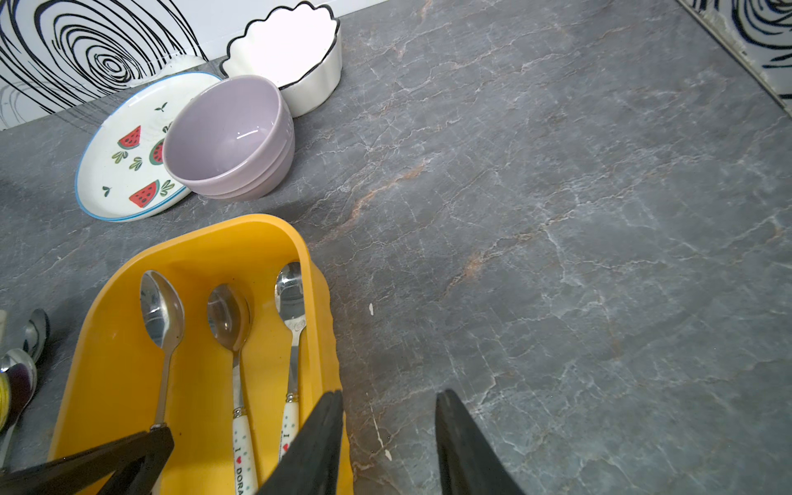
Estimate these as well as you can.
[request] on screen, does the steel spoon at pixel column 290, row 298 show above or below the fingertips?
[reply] In the picture, the steel spoon at pixel column 290, row 298 is above the fingertips.
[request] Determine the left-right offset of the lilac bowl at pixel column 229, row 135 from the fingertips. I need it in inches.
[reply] Approximately 6.4 in to the left.
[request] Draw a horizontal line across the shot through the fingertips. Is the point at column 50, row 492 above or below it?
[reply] In the shot, the point at column 50, row 492 is below the fingertips.
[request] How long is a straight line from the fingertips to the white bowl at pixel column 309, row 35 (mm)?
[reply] I'd put it at 395 mm.
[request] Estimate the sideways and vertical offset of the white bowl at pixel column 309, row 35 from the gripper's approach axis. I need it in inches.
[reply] The in-plane displacement from the gripper axis to the white bowl at pixel column 309, row 35 amounts to 3.9 in to the left and 6.0 in up.
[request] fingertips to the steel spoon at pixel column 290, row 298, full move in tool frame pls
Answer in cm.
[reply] Move the gripper 7.7 cm to the left, 4.0 cm down and 11.2 cm forward.
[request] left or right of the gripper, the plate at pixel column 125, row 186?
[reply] Confirmed: left.
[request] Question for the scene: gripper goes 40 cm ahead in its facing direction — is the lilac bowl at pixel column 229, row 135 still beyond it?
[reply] No
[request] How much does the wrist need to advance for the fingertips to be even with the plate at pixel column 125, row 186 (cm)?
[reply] Roughly 25.5 cm.
